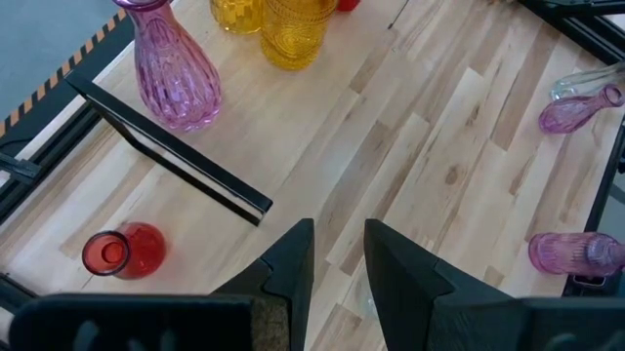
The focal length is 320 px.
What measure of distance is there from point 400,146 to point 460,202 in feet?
0.43

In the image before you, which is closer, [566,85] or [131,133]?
[131,133]

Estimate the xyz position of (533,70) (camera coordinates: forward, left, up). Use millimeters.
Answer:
(593, -416, 204)

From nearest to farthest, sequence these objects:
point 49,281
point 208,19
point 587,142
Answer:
point 208,19, point 49,281, point 587,142

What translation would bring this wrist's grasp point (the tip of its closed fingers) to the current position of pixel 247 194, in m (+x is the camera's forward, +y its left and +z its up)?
(0.158, 0.067, 0.005)

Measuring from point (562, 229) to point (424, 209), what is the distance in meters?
0.26

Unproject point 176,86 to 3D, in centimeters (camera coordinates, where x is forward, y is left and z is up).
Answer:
(24.3, 10.7, 7.1)

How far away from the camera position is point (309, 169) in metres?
0.47

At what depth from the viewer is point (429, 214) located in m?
0.49

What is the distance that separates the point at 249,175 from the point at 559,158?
0.56 metres

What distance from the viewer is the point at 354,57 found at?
13.87 inches

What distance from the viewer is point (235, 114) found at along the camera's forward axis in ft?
1.02

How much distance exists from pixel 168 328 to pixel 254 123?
290 mm

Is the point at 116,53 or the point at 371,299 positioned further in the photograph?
the point at 116,53

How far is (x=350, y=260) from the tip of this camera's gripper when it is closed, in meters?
0.36

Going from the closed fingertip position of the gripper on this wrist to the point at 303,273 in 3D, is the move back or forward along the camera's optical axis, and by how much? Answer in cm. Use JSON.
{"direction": "back", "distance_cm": 3.4}

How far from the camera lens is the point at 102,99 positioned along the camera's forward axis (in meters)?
0.26

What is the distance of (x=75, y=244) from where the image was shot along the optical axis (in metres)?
0.39

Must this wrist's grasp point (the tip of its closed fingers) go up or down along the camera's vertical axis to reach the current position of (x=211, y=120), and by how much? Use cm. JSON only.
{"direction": "up", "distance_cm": 7.5}

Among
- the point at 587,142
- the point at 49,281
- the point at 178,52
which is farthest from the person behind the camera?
the point at 587,142

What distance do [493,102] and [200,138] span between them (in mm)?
509

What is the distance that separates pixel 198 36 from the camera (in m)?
0.32

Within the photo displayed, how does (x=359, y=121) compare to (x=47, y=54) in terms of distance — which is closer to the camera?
(x=359, y=121)

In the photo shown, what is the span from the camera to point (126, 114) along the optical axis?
260mm

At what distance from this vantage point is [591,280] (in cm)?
47.7

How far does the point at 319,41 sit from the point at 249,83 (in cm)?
8.1

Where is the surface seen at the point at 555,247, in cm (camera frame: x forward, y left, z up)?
(46.8, -36.0, -10.3)
